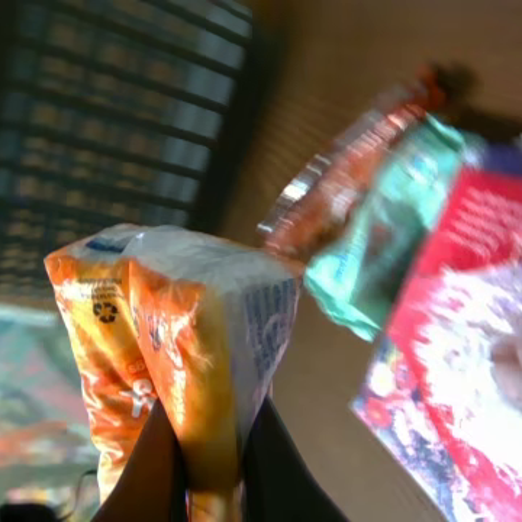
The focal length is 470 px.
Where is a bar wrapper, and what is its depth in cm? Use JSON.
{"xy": [208, 290], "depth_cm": 6.6}
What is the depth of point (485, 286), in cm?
15.2
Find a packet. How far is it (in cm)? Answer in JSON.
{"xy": [355, 274], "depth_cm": 24.2}
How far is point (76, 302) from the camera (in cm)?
8.5
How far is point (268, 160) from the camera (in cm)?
45.1
